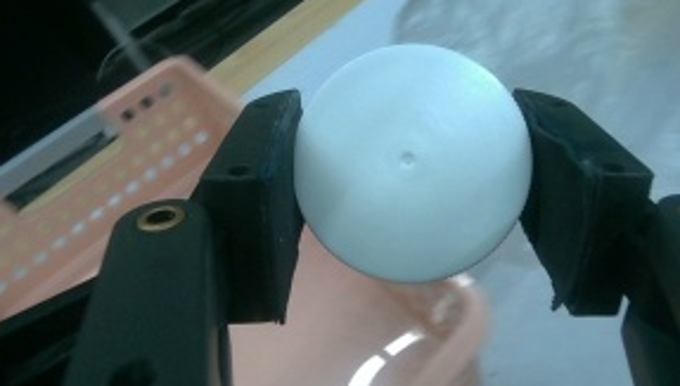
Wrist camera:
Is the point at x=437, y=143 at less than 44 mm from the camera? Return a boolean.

false

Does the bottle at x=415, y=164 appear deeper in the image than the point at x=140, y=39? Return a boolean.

false

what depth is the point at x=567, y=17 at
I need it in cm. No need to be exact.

Looks like 38 cm.

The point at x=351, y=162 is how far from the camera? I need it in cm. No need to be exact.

The point at x=351, y=162 sits about 9 cm away.

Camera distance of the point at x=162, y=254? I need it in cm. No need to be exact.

The camera is 7 cm from the point at x=162, y=254.

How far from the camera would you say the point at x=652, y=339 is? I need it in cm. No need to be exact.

That's 7 cm.

